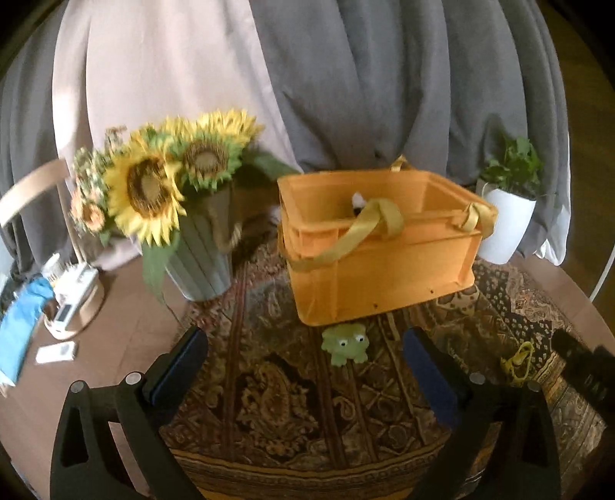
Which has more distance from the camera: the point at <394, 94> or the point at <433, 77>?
The point at <394, 94>.
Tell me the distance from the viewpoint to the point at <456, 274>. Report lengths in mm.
309 millimeters.
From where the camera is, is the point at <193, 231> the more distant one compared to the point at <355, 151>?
No.
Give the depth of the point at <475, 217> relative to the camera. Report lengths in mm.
225 millimeters.
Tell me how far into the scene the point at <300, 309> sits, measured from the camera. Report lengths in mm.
294 millimeters.
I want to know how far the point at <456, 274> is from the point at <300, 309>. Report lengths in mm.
243 millimeters.
